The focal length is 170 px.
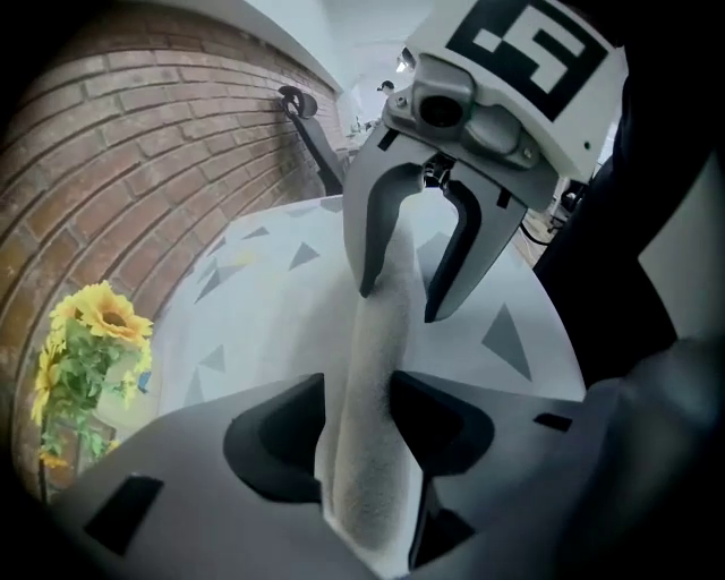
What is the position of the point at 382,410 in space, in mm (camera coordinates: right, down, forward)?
(14, 71, 87)

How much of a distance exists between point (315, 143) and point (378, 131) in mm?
741

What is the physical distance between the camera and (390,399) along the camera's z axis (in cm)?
9.1

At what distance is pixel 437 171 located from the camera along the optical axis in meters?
0.080

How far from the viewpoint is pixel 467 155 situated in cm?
6.5

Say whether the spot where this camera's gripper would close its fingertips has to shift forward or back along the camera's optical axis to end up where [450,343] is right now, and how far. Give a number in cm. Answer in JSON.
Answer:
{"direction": "forward", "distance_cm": 2.3}

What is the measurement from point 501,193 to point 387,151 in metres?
0.067

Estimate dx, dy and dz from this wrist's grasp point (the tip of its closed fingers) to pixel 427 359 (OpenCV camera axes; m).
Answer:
(0.049, 0.003, 0.018)

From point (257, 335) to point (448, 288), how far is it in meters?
0.184

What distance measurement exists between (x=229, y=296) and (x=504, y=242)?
0.301 meters

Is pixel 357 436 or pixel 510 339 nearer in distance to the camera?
pixel 357 436

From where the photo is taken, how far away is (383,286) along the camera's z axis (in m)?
0.141

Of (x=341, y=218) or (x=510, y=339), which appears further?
(x=341, y=218)

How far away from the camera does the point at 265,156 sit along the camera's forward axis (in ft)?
1.683

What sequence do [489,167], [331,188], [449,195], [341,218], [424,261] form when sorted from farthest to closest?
[331,188], [341,218], [424,261], [449,195], [489,167]

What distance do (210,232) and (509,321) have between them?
58.0 cm

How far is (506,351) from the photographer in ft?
0.381

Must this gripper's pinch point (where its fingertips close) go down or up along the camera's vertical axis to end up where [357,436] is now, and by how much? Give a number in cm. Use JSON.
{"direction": "down", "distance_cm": 3.2}

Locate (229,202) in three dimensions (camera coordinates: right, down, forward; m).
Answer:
(-0.367, -0.252, 0.385)

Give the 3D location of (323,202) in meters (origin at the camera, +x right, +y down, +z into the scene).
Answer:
(-0.080, -0.202, 0.359)

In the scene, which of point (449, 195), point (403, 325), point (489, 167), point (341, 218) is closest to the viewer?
point (489, 167)

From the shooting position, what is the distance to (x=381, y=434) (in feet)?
0.263

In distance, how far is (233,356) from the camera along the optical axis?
0.152 m

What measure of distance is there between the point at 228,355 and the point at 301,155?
1.077 m

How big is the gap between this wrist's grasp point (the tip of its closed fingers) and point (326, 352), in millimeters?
50

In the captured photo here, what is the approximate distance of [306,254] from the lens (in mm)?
241

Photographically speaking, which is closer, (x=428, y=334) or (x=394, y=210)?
(x=394, y=210)
